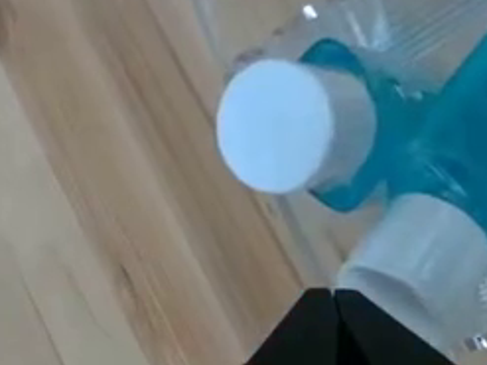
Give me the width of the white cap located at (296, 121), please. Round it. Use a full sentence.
The span of the white cap located at (296, 121) from edge to edge is 0.03 m.
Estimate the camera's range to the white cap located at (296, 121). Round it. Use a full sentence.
Seen from the camera, the white cap located at (296, 121) lies at a depth of 0.11 m.
